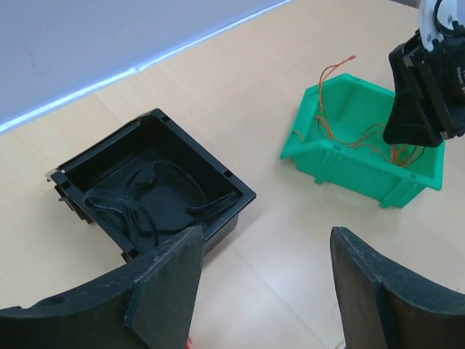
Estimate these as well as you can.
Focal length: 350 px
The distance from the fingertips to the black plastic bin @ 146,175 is 29.7 centimeters.
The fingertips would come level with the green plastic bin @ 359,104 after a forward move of 29.7 centimeters.
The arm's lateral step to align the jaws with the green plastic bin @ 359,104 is 10.9 centimeters right.
